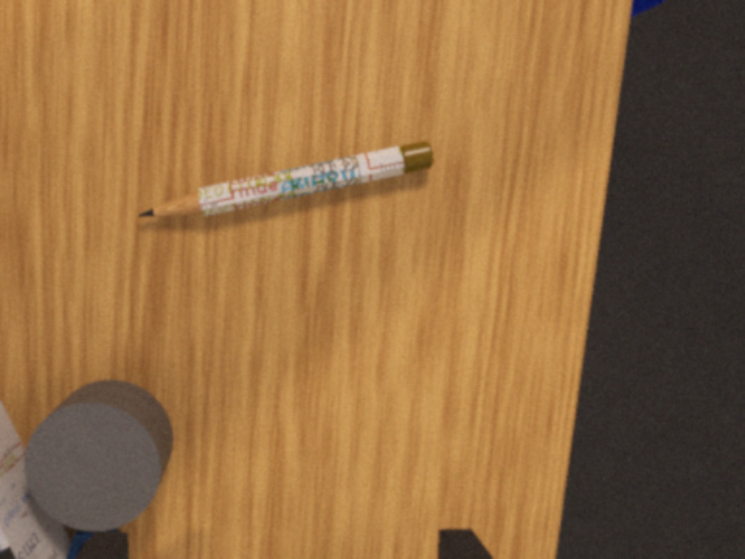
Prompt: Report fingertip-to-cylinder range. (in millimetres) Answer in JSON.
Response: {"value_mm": 103}

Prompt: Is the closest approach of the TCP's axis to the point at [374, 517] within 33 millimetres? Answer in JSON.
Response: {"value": false}

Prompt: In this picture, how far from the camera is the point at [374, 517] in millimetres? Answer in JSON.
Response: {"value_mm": 268}

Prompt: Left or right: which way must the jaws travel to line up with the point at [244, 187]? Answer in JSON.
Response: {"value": "left"}

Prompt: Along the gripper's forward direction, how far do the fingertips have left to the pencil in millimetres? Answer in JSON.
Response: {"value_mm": 97}

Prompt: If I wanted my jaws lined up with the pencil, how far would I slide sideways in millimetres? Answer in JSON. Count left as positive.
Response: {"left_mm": -7}

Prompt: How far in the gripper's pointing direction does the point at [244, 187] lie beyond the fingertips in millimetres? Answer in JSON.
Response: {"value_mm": 97}

